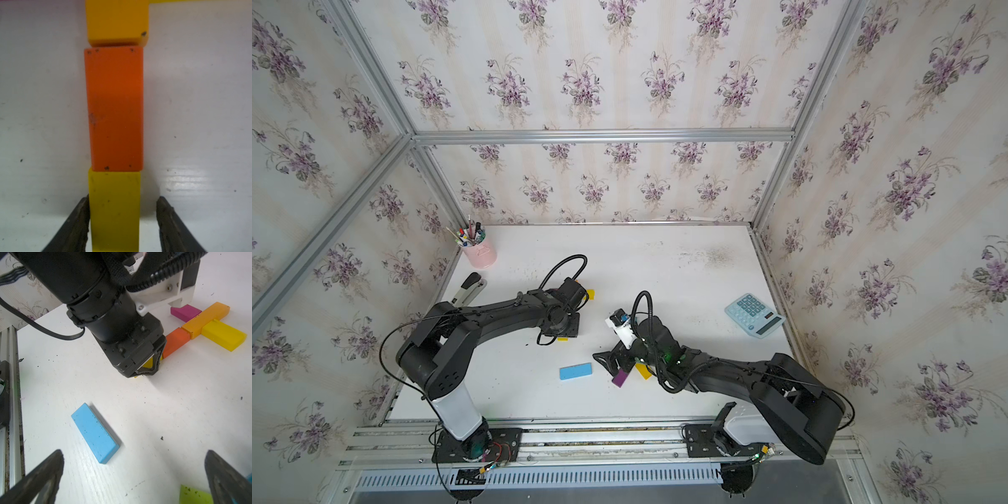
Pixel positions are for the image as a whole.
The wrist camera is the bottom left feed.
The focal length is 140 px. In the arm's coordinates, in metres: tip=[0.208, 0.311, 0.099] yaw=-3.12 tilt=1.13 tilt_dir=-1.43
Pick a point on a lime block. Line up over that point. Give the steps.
Lime block: at (193, 495)
Spot straight below the gripper: (150, 472)
Error right in the picture: about 0.042 m
Error up in the picture: about -0.020 m
Picture right, in the arm's axes = (cos(yaw), sin(yaw)) = (cos(-3.12), sin(-3.12)) = (-1.000, -0.022)
Picture up, in the arm's axes = (-sin(yaw), cos(yaw)) = (0.022, -1.000)
Move = error right * picture right + error up * picture up = 0.042 * (-1.000, -0.022) + (-0.020) * (0.022, -1.000) = (-0.042, 0.019) m
Goal = tip + move = (0.208, 0.311) + (-0.042, 0.019) = (0.166, 0.330) m
Length of the move = sqrt((-0.042)^2 + 0.019^2) = 0.046 m
Lined up already (within 0.02 m)? 0.046 >= 0.02, so no
